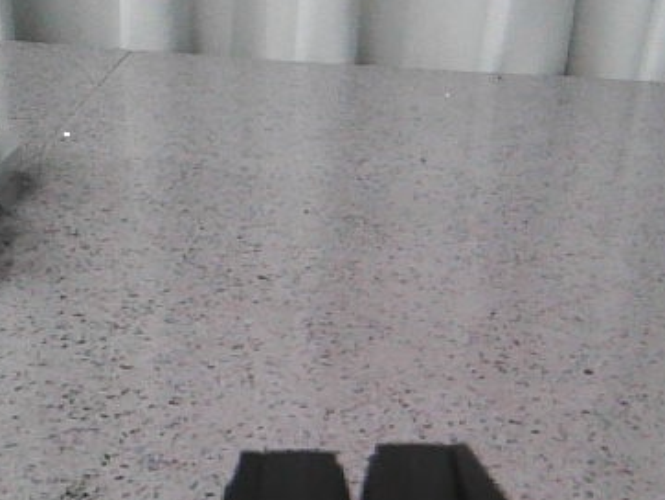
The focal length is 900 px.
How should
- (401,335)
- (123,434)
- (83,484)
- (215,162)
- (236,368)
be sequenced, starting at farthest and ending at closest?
1. (215,162)
2. (401,335)
3. (236,368)
4. (123,434)
5. (83,484)

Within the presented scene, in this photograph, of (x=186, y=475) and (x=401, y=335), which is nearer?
(x=186, y=475)

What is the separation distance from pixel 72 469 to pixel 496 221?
24.1 centimetres

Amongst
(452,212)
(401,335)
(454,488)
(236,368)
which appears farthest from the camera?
(452,212)

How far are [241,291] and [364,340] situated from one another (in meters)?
0.056

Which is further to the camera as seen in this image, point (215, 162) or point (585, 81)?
point (585, 81)

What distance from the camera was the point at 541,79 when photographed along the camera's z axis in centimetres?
67.1

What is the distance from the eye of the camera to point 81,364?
0.954 ft

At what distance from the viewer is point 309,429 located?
267 millimetres

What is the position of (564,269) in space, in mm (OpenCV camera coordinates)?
(97, 8, 378)

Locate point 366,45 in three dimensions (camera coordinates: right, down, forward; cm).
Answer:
(2.6, -15.8, 70.1)

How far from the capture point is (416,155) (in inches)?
19.76

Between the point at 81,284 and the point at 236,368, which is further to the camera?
the point at 81,284

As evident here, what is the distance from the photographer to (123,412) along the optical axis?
269 millimetres

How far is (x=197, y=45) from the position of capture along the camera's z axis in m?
0.693

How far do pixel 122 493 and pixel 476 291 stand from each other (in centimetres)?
17.0

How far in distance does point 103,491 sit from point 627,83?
0.552 meters

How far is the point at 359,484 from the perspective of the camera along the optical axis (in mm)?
245

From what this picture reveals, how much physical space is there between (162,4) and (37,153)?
24.6cm

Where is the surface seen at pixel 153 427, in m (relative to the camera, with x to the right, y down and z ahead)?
(-0.052, 0.052, 0.263)

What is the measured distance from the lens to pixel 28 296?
0.328 metres

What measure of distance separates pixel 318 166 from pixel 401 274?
0.413 ft

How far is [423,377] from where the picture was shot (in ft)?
0.974
